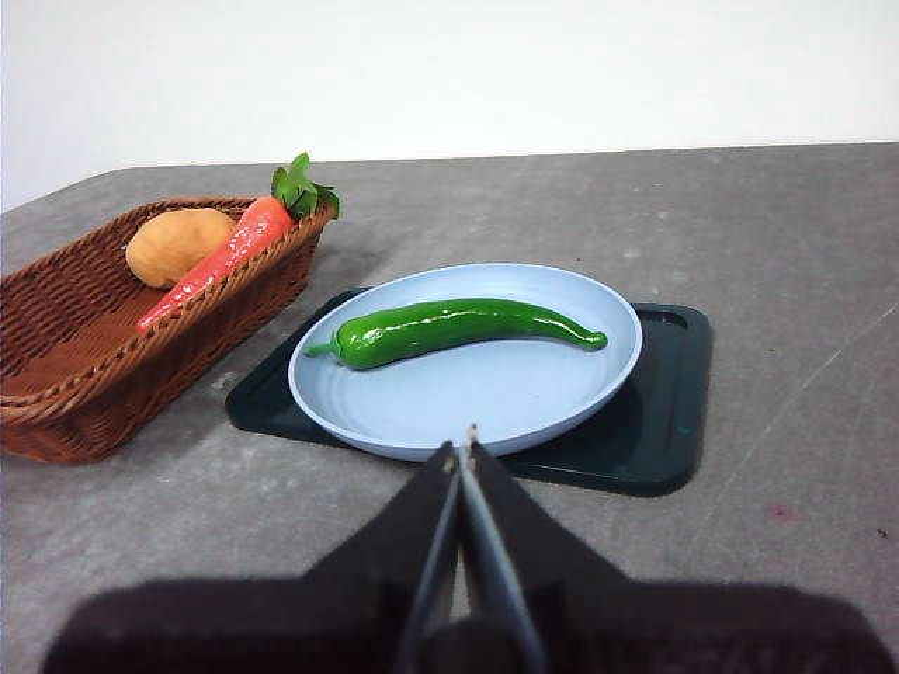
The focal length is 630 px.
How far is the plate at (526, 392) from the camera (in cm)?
33.9
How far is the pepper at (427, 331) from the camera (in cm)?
37.2
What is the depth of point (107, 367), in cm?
31.6
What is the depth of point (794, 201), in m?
0.52
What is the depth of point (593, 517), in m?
0.27
